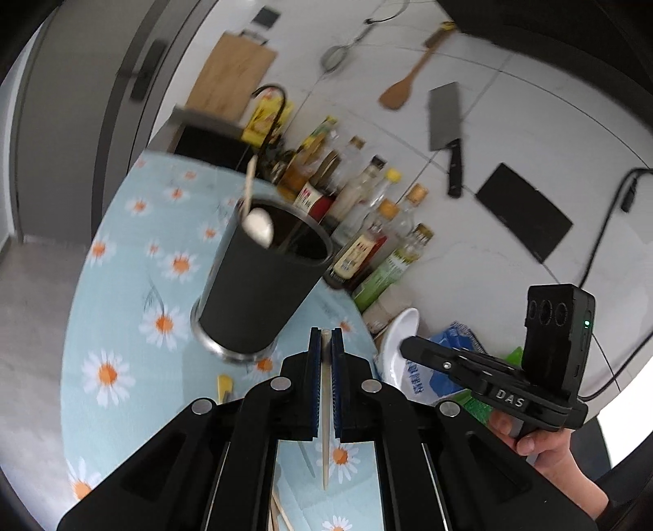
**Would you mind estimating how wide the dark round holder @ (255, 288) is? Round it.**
~10 cm.

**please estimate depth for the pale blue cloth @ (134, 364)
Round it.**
~19 cm.

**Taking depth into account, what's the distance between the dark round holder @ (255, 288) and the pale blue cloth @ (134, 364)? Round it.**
~16 cm.

